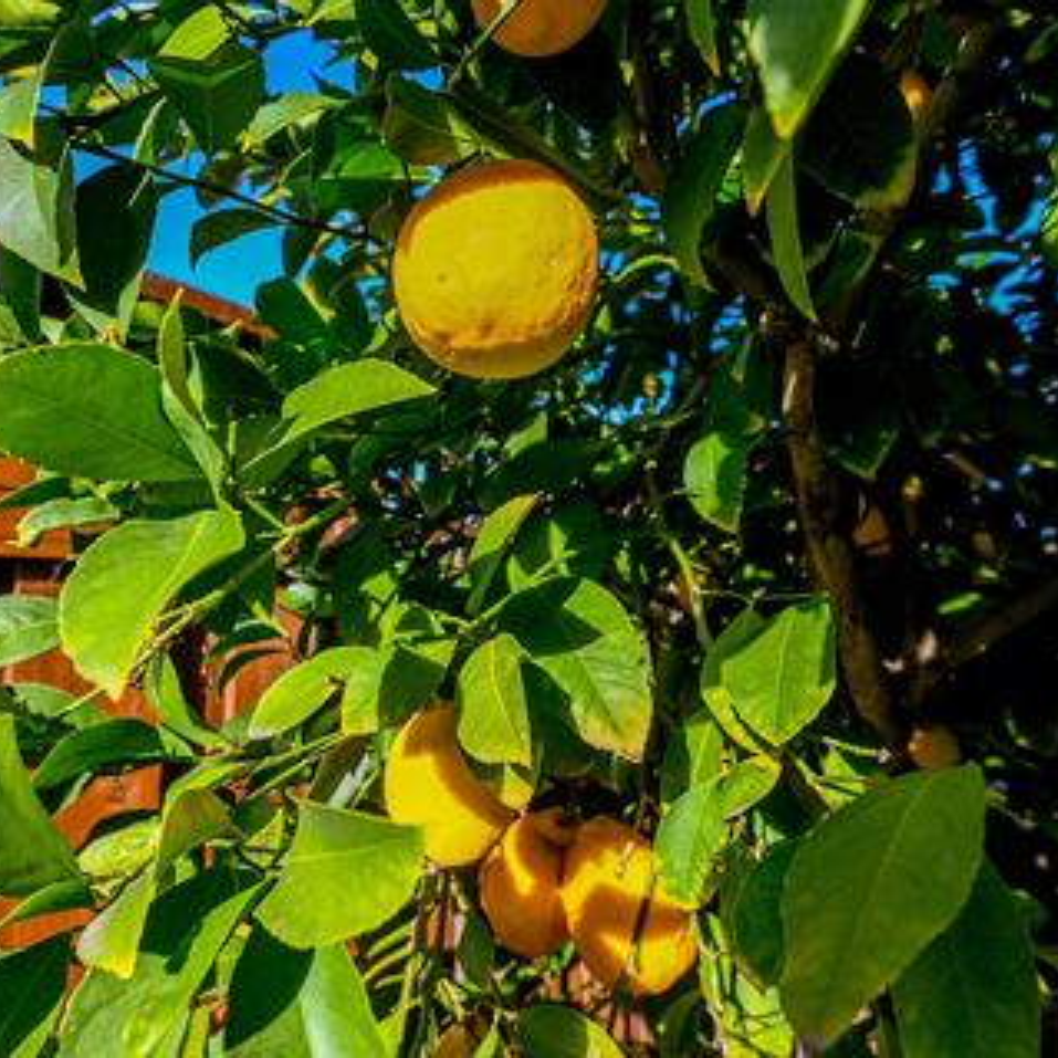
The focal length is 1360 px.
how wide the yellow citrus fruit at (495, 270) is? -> Just about 7.0 centimeters.
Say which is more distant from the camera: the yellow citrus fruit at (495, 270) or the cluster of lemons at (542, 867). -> Probably the cluster of lemons.
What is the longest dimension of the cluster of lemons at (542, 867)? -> About 15.8 centimeters.
